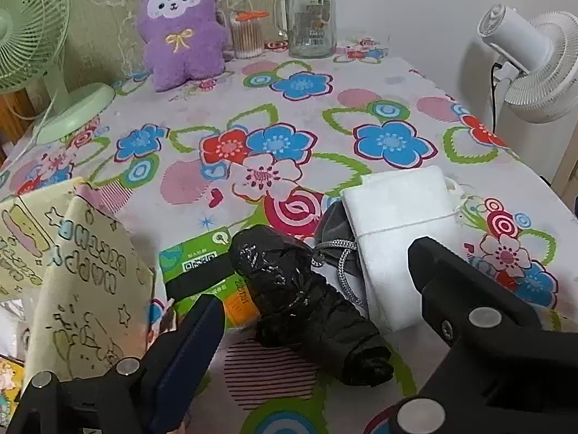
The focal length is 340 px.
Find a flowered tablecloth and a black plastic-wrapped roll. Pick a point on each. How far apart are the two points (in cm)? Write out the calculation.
Flowered tablecloth: pixel (289, 155), depth ≈ 30.7 cm
Black plastic-wrapped roll: pixel (305, 302), depth ≈ 16.6 cm
Gap across the image ≈ 10.1 cm
Depth gap = 30.7 − 16.6 = 14.1 cm
Distance = √(gap across the image² + depth gap²) = √(10.1² + 14.1²) = 17.3 cm
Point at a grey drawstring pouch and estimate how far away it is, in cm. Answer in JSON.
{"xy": [338, 242], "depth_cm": 19.2}
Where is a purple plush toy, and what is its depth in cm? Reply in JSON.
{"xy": [183, 28], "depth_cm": 40.7}
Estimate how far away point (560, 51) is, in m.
0.520
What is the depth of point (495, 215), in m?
0.250
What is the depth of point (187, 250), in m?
0.198
